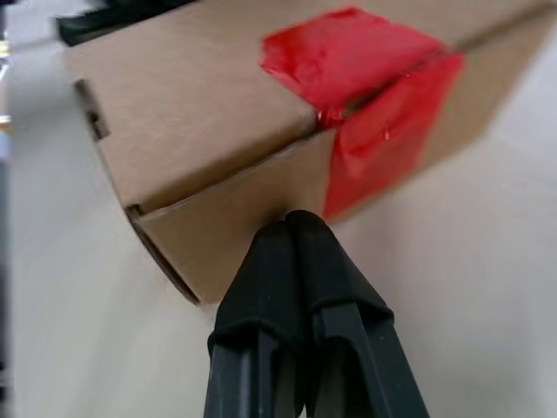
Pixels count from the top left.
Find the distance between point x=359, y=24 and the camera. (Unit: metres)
0.095 metres

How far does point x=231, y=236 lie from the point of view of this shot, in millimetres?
88 millimetres

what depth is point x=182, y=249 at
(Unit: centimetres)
8.1 centimetres

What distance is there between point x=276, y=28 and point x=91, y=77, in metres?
0.055 metres

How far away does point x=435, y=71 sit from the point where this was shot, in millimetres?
85 millimetres

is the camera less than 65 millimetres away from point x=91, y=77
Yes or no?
no

